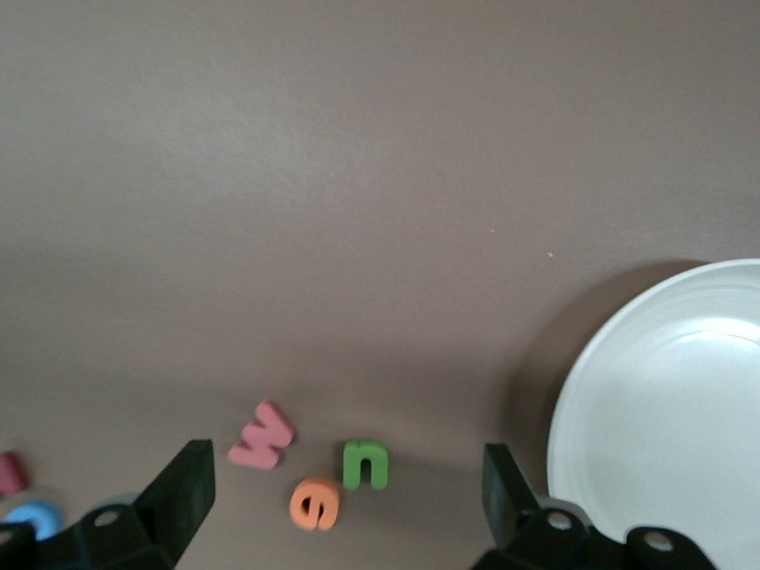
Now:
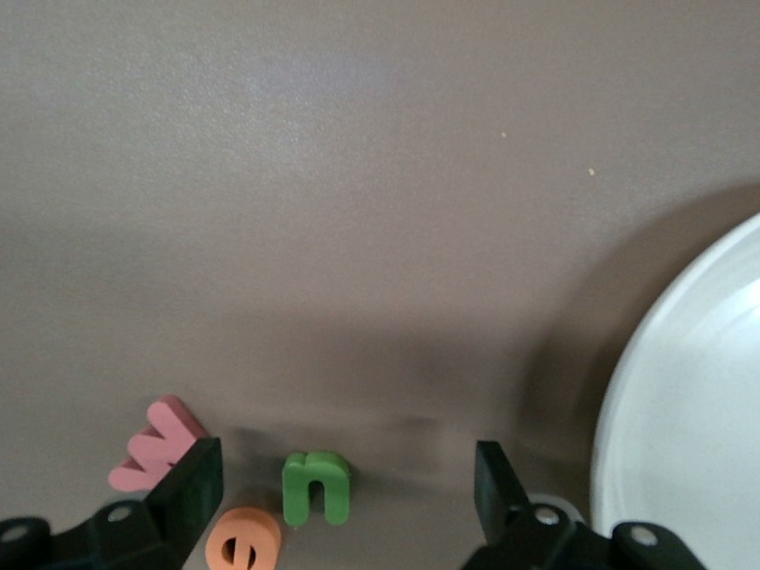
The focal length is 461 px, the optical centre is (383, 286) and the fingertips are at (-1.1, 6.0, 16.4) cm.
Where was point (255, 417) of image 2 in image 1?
[326, 414]
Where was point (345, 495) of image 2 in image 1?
[385, 469]
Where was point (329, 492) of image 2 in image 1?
[374, 467]
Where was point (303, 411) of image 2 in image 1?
[357, 410]
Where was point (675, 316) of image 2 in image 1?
[602, 352]
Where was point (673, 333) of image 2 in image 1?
[602, 363]
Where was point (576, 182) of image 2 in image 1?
[540, 261]
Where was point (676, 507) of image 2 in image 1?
[612, 482]
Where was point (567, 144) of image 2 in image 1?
[534, 236]
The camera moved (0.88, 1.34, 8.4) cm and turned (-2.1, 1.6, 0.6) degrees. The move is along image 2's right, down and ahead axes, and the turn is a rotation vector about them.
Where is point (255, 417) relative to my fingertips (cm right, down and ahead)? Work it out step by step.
Same point in image 1: (326, 414)
Lens distortion: small
Without the rotation = (326, 414) rotated by (2.1, -1.6, -0.6) degrees = (315, 397)
Parallax in x = 315 - 255 = 60 px
Pixels from centre = 315 - 383 = -68 px
Depth = (focal length × move right - pixels from centre × move ahead) / parallax = (461 × 0.88 - (-68) × 8.4) / 60 = (405.68 - (-571.2)) / 60 = 976.88 / 60 = 16.3 cm
Right of the camera = (x - centre x) × depth / focal length = (255 - 383) × 16.3 / 461 = -4.5 cm
Down from the camera = (y - centre y) × depth / focal length = (417 - 286) × 16.3 / 461 = 4.6 cm
Offset = (right, down, depth) - fingertips = (-4.5, 4.6, 16.3) - (-1.1, 6.0, 16.4) = (-3.4, -1.4, -0.1) cm
Is that point where the fingertips would close? maybe
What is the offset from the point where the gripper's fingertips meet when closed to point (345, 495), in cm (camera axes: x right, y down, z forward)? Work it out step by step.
Same point in image 1: (385, 469)
Lens distortion: small
Without the rotation = (385, 469) rotated by (2.1, -1.6, -0.6) degrees = (374, 450)
Parallax in y = 450 - 495 = -45 px
Pixels from centre = 450 - 286 = 164 px
Depth = (focal length × move down - pixels from centre × move ahead) / parallax = (461 × 1.34 - 164 × 8.4) / (-45) = (617.74 - 1377.6) / (-45) = -759.86 / (-45) = 16.9 cm
Right of the camera = (x - centre x) × depth / focal length = (345 - 383) × 16.9 / 461 = -1.4 cm
Down from the camera = (y - centre y) × depth / focal length = (495 - 286) × 16.9 / 461 = 7.7 cm
Offset = (right, down, depth) - fingertips = (-1.4, 7.7, 16.9) - (-1.1, 6.0, 16.4) = (-0.3, 1.7, 0.5) cm
Is that point where the fingertips would close? maybe
